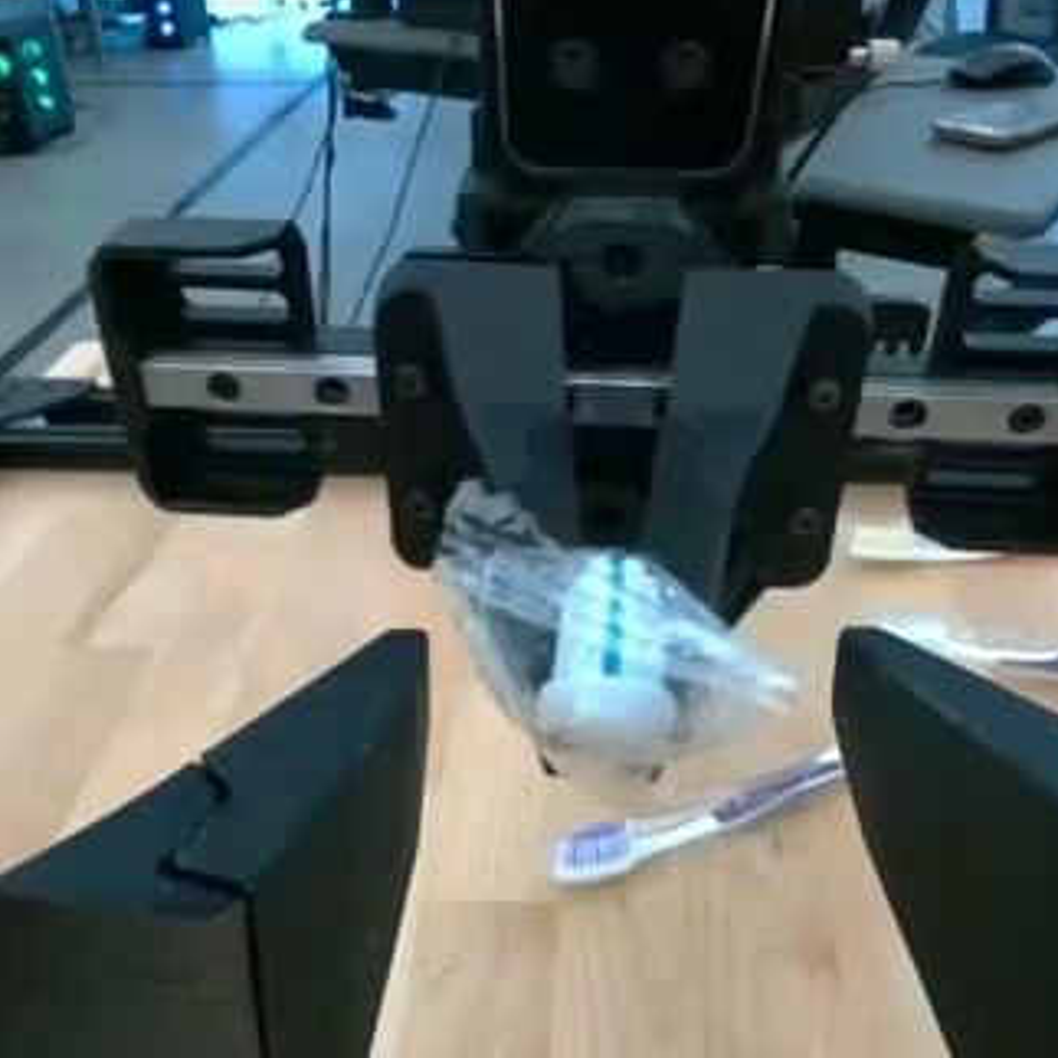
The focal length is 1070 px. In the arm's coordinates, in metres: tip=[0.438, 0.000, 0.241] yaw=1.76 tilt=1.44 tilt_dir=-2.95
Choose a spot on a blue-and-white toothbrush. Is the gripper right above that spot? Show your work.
Blue-and-white toothbrush: pixel (610, 846)
Where the gripper would land: (627, 664)
Gap right in the picture ≈ 0.012 m
Gap up in the picture ≈ 0.182 m (measured in the arm's xy plane; from this camera angle, the point appears below the landing spot)
Picture right, in the arm's axes = (cos(yaw), sin(yaw)) = (cos(1.76), sin(1.76)) = (-0.188, 0.982)
Picture up, in the arm's axes = (-sin(yaw), cos(yaw)) = (-0.982, -0.188)
Move = gap right * picture right + gap up * picture up = 0.012 * (-0.188, 0.982) + 0.182 * (-0.982, -0.188) = (-0.181, -0.022) m
Target = tip + move = (0.438, 0.000) + (-0.181, -0.022) = (0.257, -0.022) m
Distance to move = sqrt((-0.181)^2 + (-0.022)^2) = 0.182 m
Lined up (within 0.02 m)? 0.182 >= 0.02, so no
